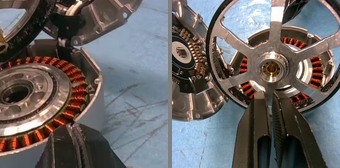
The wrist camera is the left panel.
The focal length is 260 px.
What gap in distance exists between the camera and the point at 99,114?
13.1cm

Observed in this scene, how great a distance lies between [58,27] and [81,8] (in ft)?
0.060

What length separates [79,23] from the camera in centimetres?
15.1

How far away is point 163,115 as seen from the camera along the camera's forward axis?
0.503 ft

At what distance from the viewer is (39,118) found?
12.3 centimetres

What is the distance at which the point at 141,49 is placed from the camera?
0.683 ft

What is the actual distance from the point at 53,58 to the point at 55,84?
0.029 meters

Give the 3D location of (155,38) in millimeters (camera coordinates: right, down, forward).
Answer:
(54, -35, 217)

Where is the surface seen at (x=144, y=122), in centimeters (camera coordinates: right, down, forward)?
(3.3, 2.2, 15.1)

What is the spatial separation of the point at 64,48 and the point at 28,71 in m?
0.027

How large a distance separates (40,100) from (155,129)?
0.064m

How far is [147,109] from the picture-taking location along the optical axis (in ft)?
0.519

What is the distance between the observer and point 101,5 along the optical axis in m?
0.143

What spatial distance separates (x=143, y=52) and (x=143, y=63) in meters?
0.015

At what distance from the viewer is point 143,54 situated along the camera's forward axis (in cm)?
20.2

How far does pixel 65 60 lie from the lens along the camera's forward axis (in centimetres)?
16.2

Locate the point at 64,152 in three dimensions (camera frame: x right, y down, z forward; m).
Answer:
(-0.006, 0.020, 0.074)

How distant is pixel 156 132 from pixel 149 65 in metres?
0.060
